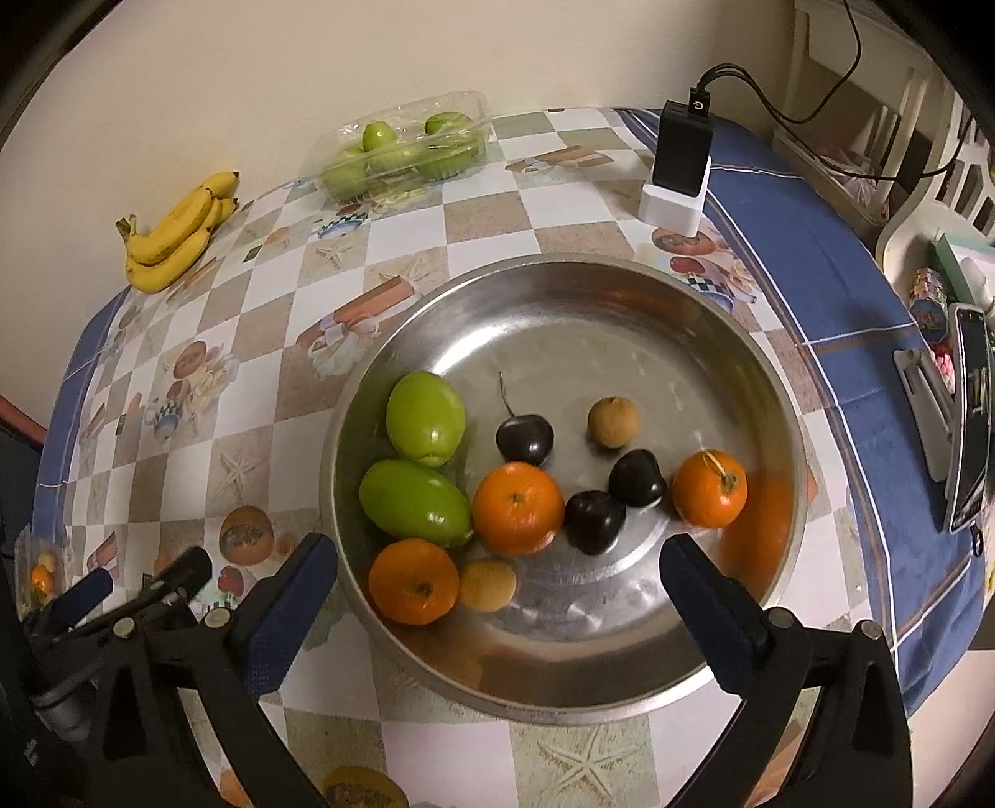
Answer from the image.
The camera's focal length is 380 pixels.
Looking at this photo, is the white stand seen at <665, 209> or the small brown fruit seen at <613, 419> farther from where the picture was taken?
The white stand lies farther out.
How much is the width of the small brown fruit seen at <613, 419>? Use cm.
About 2.5 centimeters, judging by the image.
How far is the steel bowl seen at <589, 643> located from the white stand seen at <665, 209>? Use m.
approx 0.289 meters
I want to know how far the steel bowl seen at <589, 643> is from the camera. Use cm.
Around 15.4 centimeters.
